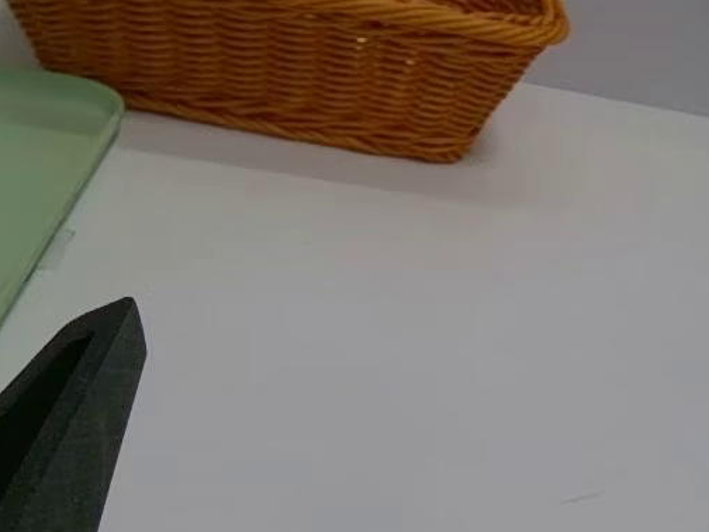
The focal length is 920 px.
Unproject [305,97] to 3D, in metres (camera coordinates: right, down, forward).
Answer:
(-0.023, -0.083, 0.471)

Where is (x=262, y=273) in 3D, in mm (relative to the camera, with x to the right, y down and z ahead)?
(-36, 4, 371)

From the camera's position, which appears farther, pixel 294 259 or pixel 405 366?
pixel 294 259

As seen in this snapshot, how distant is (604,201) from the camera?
0.488m

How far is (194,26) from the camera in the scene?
445 mm

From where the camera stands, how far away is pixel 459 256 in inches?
16.12

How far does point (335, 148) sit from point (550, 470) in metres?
0.244

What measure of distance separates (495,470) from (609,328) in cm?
11.3

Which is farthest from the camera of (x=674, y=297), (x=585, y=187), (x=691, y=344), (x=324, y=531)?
(x=585, y=187)

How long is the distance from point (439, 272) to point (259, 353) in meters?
0.103

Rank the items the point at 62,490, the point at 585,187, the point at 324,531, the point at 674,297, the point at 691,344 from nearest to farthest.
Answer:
the point at 62,490 → the point at 324,531 → the point at 691,344 → the point at 674,297 → the point at 585,187

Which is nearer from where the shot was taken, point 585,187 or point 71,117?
point 71,117

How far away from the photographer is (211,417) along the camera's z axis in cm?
29.2

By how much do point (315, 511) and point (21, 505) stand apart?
18.9cm

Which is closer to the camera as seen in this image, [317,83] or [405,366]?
[405,366]

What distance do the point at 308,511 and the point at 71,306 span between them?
125 millimetres

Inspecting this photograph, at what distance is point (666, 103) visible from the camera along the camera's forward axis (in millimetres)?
646

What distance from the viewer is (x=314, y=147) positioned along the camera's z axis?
19.17 inches

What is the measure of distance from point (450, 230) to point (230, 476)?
0.642ft

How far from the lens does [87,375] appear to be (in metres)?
0.102

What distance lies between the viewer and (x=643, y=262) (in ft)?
1.422

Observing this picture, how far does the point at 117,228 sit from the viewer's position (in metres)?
0.384

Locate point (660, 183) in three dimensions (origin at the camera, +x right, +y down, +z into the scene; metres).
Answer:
(0.176, -0.047, 0.521)
